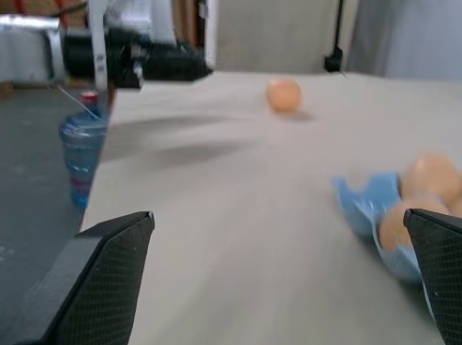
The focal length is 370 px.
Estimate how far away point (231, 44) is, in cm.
95.4
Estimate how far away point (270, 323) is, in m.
0.184
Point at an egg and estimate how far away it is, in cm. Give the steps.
Position in the image: (283, 93)
Edge pixels: (266, 95), (302, 95)
Apparent span = 302 - 266 = 36 px
Real span ≈ 4.7 cm
Depth = focal length · real span / apparent span = 370 · 4.7 / 36 = 48.3 cm
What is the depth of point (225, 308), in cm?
19.1
